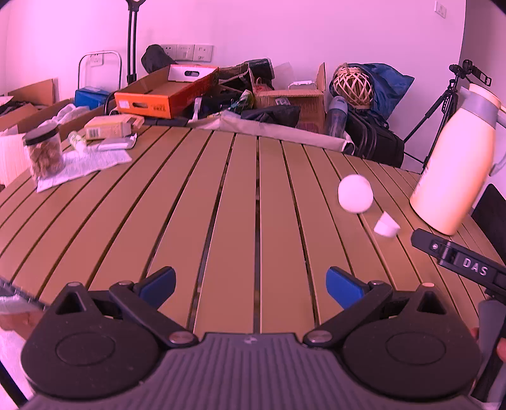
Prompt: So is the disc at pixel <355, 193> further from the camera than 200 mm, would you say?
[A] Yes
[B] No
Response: A

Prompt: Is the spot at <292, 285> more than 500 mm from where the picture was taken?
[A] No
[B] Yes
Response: A

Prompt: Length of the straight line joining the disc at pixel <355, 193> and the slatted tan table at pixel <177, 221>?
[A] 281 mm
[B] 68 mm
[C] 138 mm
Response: A

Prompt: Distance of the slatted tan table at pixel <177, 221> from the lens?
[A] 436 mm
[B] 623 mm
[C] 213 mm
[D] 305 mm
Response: D

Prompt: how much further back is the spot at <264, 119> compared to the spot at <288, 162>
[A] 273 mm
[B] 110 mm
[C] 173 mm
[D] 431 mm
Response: B

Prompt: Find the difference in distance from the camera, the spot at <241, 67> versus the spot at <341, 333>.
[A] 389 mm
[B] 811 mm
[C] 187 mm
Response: B

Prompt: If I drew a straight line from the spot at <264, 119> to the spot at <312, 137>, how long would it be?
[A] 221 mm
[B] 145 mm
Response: B

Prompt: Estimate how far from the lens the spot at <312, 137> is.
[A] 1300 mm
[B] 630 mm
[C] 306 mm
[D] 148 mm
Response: B

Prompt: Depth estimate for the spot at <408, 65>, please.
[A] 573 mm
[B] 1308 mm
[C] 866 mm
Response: C

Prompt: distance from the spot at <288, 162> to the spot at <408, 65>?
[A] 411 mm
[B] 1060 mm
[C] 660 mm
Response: B

